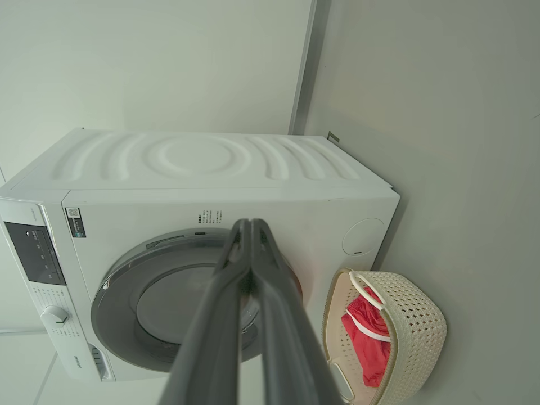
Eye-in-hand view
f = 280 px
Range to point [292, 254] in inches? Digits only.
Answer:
22
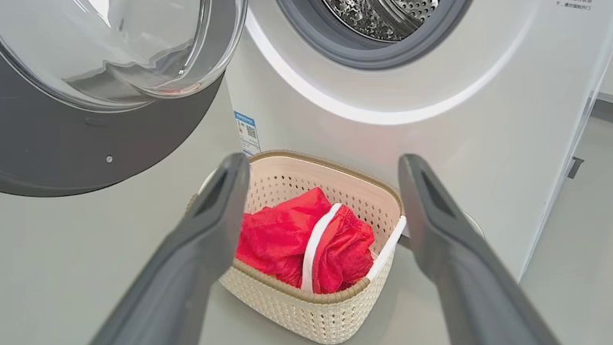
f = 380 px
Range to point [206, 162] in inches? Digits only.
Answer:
34
